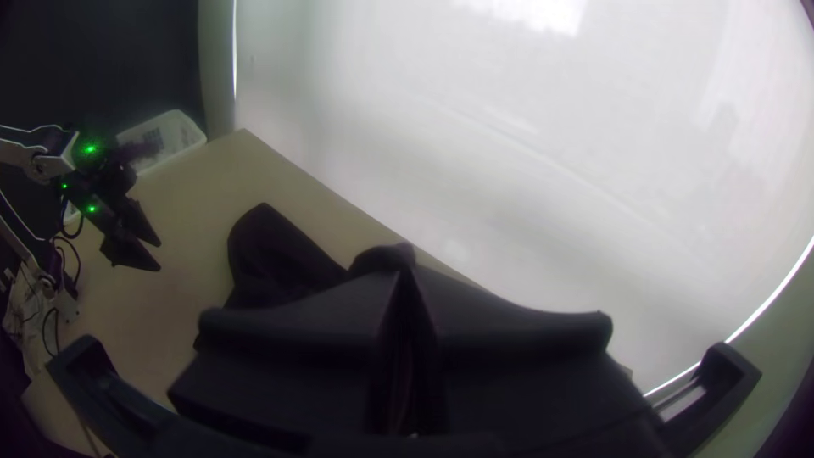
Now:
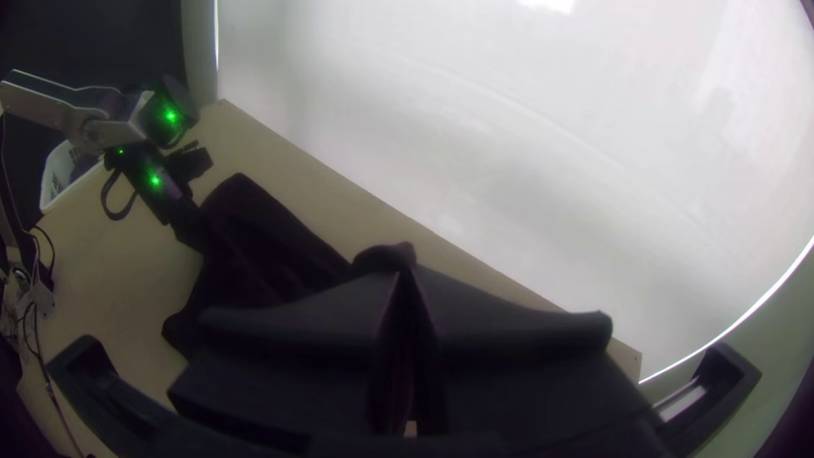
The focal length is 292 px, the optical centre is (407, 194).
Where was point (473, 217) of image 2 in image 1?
[476, 245]
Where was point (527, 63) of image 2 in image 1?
[523, 108]
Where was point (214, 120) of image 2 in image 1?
[233, 149]
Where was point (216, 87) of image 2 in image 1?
[234, 117]
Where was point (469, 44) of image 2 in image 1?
[471, 91]
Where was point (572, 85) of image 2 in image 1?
[563, 127]
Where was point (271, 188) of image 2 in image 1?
[293, 218]
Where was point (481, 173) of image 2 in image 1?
[482, 206]
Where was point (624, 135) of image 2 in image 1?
[610, 170]
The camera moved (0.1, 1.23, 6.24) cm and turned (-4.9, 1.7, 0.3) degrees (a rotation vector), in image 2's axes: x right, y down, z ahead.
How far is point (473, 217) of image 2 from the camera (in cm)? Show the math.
Match in image 1: (476, 245)
Lens distortion: small
With the camera's turn undone = (476, 245) rotated by (4.9, -1.7, -0.3) degrees = (466, 219)
Shift in x = 466 − 473 = -7 px, too small to triangulate
Estimated depth ≈ 59.4 cm
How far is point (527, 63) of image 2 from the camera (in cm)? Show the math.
Match in image 1: (523, 108)
Lens distortion: too large to triangulate
Estimated depth ≈ 38.2 cm
